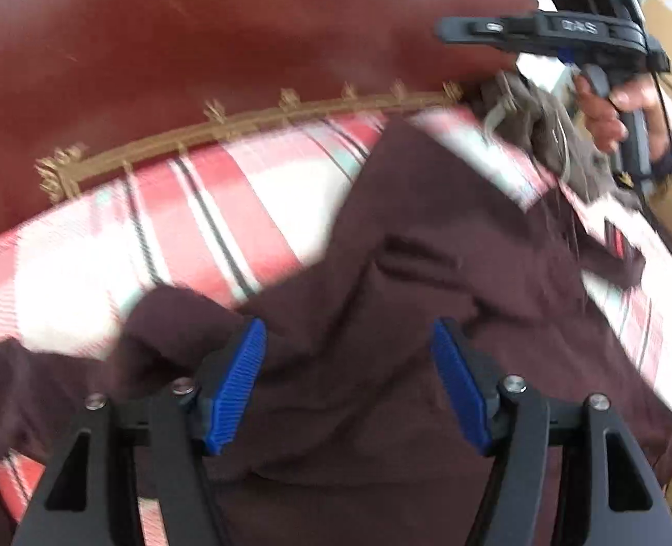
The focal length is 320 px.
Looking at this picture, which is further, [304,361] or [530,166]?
[530,166]

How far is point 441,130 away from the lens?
342 millimetres

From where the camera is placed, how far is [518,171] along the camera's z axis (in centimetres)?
33.5

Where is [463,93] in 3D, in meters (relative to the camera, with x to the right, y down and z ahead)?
(0.195, -0.273, 0.402)

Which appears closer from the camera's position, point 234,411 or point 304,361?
point 234,411

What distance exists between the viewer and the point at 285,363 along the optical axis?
0.505ft

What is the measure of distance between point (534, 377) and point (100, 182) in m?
0.360

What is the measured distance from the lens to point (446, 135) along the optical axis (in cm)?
33.7

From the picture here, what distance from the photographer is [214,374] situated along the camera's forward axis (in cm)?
8.1

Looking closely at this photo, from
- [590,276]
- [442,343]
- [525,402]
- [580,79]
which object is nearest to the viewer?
[525,402]

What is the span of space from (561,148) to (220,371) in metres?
0.490

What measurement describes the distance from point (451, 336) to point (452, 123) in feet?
1.179

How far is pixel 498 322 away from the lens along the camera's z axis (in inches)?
8.12

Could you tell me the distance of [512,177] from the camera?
32.1cm

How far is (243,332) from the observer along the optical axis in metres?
0.103

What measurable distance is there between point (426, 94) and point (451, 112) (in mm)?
46

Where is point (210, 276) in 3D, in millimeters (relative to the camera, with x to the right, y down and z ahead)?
(-74, 3, 178)

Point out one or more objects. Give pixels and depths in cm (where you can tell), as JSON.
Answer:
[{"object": "pale drawstring", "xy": [563, 157], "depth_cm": 35.1}, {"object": "reddish-brown padded headboard", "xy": [204, 21]}, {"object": "red-and-white plaid bedcover", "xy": [215, 208]}]
